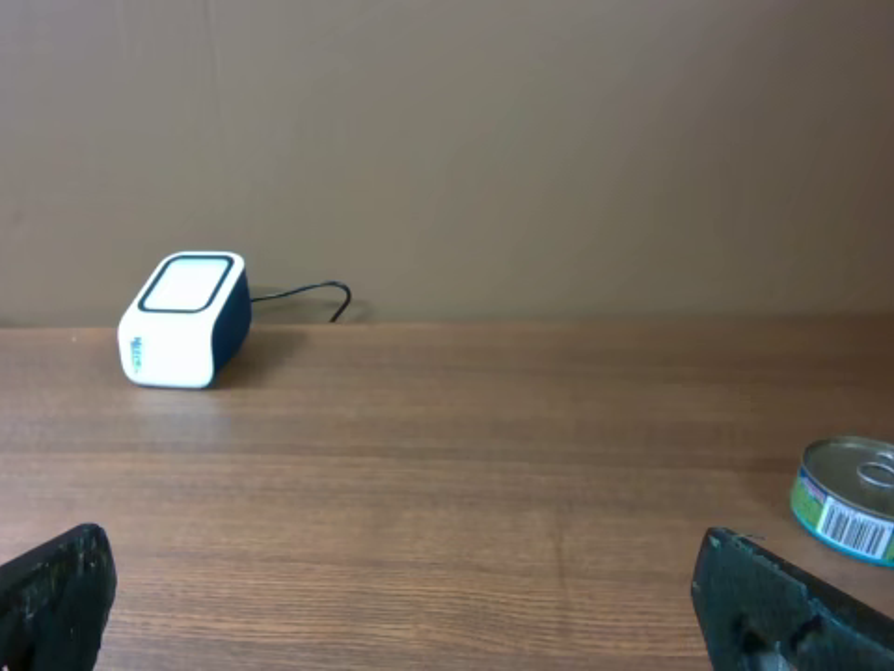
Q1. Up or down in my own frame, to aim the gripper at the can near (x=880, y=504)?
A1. down

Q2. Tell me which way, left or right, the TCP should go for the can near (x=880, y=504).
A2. right

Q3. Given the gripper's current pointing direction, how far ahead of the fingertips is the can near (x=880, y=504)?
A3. 188 millimeters

